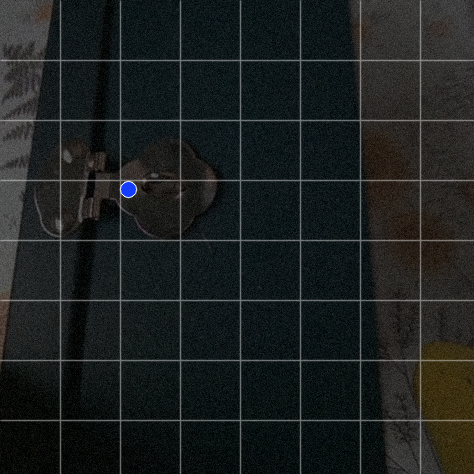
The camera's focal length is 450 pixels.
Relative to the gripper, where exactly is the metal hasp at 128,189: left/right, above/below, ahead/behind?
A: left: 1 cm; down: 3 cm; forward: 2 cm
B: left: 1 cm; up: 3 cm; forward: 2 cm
B
